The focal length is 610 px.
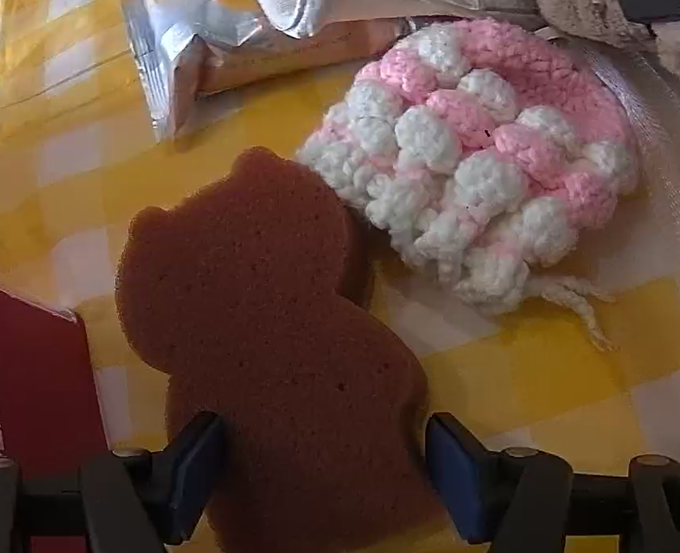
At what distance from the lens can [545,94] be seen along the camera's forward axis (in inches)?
6.46

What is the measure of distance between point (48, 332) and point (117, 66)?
13.1cm

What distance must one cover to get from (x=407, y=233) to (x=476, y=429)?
0.201ft

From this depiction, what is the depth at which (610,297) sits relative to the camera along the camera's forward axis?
17.2 cm

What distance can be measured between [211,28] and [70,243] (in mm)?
101

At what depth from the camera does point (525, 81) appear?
165mm

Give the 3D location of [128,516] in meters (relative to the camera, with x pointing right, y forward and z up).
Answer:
(-0.031, 0.080, -0.035)

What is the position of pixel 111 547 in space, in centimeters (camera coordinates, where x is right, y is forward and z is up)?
(-3.1, 7.1, -3.6)

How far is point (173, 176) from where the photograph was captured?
22.4 cm

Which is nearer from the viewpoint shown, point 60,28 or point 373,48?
point 373,48

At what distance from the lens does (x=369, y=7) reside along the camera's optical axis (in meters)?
0.176

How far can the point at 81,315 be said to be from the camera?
0.706 feet

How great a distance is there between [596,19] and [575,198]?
0.055 meters

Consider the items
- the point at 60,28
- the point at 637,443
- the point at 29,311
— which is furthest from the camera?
the point at 60,28

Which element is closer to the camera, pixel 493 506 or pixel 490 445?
pixel 493 506

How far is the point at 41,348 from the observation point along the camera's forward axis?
7.09 inches

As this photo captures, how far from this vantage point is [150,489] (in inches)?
3.94

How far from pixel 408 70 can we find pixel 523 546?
5.19 inches

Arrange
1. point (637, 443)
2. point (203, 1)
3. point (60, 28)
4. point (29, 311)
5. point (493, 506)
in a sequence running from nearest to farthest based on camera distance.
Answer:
point (493, 506) < point (637, 443) < point (29, 311) < point (203, 1) < point (60, 28)

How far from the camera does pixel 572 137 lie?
0.156 metres

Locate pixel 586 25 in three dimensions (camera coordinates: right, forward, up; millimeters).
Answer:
(74, 161, 76)

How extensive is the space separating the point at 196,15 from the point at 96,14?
0.104 m

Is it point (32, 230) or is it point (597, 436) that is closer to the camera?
point (597, 436)
